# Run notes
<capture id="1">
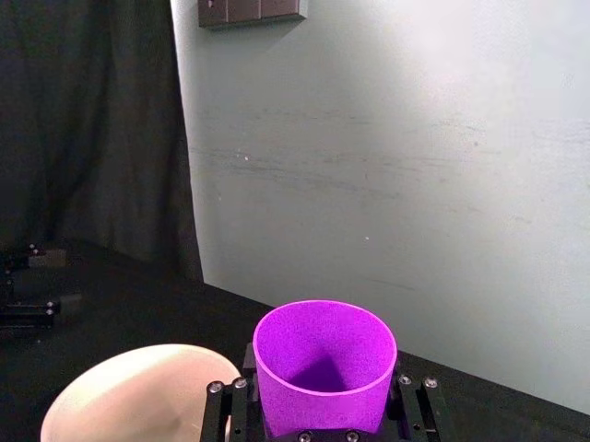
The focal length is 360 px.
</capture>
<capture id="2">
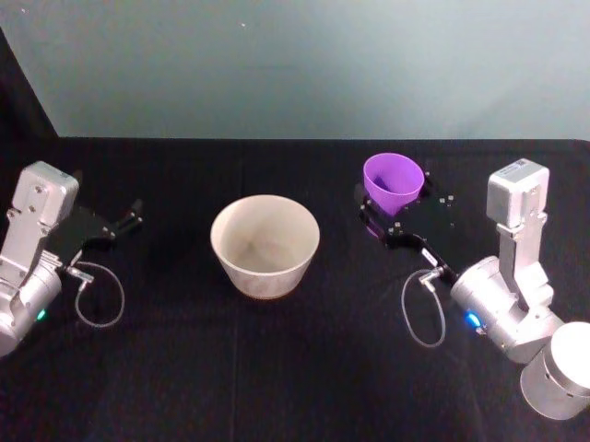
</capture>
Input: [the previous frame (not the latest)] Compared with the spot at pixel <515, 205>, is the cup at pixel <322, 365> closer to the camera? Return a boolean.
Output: True
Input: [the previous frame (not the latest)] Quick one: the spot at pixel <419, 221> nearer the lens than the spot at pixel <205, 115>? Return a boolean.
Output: True
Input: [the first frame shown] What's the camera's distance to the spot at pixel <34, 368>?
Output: 40.8 cm
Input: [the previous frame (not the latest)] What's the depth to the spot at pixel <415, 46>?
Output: 64.5 cm
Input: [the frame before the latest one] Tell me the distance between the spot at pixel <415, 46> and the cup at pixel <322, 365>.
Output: 64.5 cm
